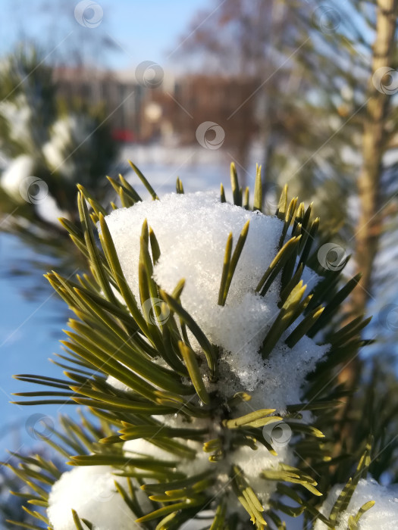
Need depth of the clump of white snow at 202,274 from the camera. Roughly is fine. 19cm
